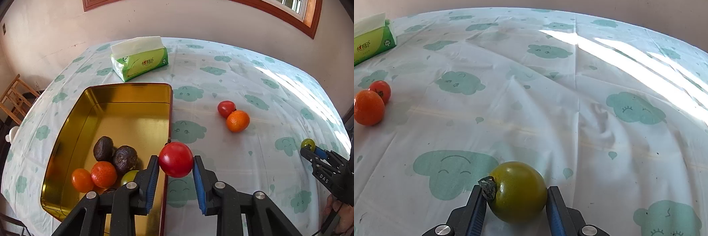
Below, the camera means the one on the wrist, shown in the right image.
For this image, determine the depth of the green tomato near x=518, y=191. about 10.5 centimeters
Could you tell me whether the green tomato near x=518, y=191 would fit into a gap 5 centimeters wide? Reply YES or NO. YES
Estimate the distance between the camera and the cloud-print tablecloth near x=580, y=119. about 17.8 centimeters
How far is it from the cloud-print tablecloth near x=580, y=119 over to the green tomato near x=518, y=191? about 10.3 centimeters
